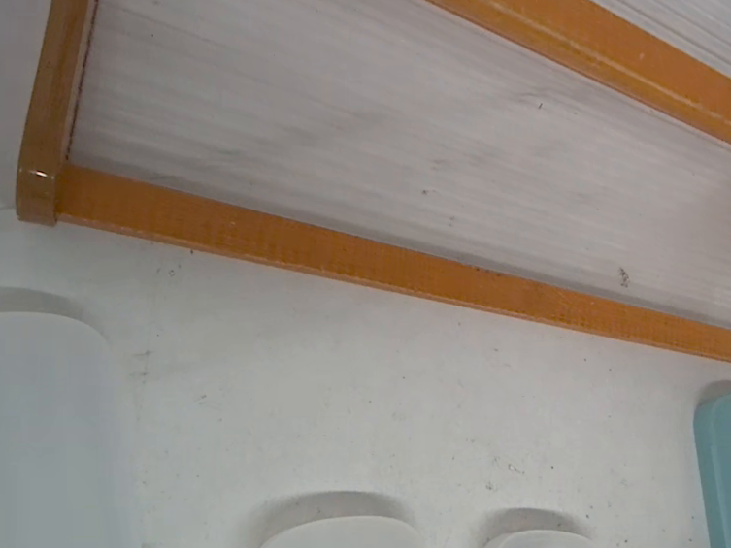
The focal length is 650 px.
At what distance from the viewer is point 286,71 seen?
1.153 feet

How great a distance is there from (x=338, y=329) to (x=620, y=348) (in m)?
0.19

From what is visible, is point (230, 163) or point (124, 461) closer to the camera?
point (124, 461)

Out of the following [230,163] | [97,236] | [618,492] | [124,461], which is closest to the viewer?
[124,461]

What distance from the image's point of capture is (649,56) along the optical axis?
0.765 feet

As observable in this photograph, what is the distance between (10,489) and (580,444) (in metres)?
0.27

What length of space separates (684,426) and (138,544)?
321mm

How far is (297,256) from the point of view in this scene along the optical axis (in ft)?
1.00

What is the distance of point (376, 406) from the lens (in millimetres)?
322

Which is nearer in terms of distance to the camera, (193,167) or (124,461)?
(124,461)

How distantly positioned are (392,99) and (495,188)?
0.237 feet

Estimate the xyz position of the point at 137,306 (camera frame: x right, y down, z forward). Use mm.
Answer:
(-88, 15, 300)

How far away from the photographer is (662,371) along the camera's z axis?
1.311 feet

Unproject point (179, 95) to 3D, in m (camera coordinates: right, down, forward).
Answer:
(-0.076, -0.072, 0.328)

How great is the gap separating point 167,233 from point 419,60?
173 millimetres

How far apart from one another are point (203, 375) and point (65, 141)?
0.316ft

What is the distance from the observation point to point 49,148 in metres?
0.28

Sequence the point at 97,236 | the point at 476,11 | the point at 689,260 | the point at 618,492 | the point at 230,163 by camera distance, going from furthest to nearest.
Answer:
the point at 689,260 > the point at 618,492 > the point at 230,163 > the point at 97,236 > the point at 476,11

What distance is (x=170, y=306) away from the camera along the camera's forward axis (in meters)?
0.30

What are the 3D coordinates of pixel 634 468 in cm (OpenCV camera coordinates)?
(16.6, 11.3, 36.9)

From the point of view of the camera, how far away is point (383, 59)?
375mm

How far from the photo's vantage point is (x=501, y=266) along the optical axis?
0.36 metres

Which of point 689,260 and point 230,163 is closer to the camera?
point 230,163
